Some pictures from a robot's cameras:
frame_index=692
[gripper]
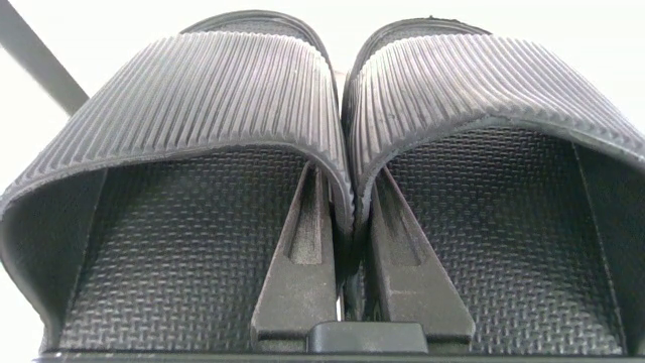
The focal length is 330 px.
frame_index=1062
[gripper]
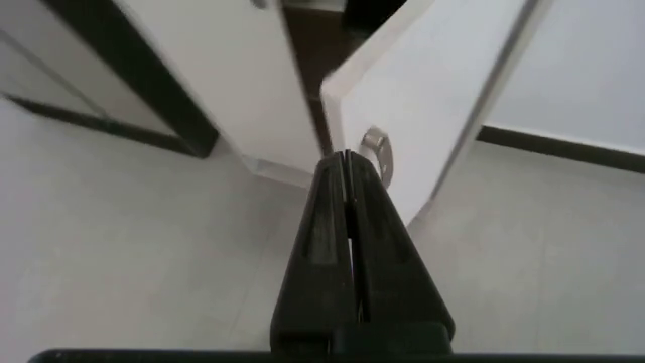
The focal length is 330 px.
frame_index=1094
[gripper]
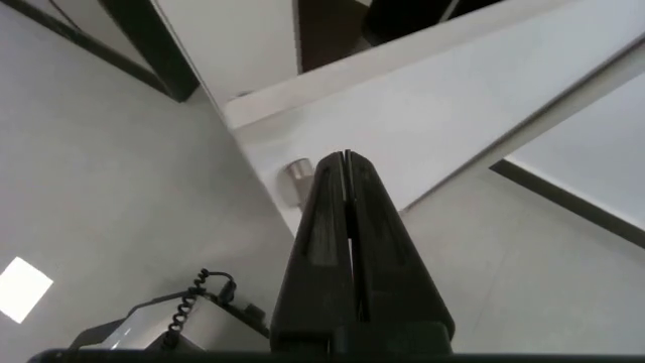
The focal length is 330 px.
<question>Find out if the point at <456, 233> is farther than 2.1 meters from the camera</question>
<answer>no</answer>
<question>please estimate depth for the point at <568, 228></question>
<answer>1.02 meters</answer>
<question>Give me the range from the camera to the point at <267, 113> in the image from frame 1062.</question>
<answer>0.75 meters</answer>
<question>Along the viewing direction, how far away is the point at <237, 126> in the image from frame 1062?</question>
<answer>0.87 meters</answer>
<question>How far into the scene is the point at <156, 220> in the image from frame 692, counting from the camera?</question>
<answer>0.11 meters</answer>
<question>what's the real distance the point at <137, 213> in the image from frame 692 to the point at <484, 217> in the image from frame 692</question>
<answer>0.12 meters</answer>
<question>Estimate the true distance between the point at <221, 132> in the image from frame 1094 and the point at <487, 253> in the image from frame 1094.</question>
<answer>0.93 meters</answer>
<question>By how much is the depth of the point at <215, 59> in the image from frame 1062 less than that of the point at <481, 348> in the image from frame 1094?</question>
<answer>0.34 meters</answer>
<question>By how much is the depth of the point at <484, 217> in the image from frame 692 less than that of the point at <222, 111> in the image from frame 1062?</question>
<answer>0.70 meters</answer>
